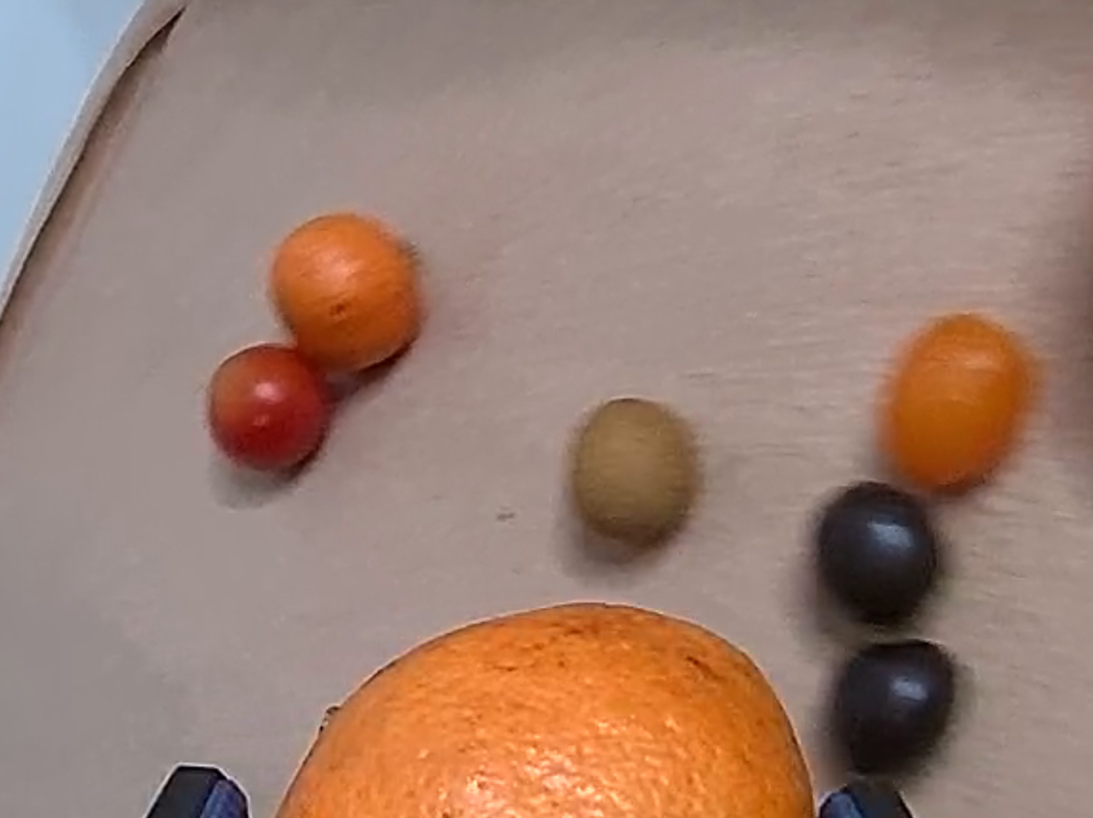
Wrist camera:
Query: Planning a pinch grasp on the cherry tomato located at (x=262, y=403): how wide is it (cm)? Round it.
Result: My estimate is 3 cm.
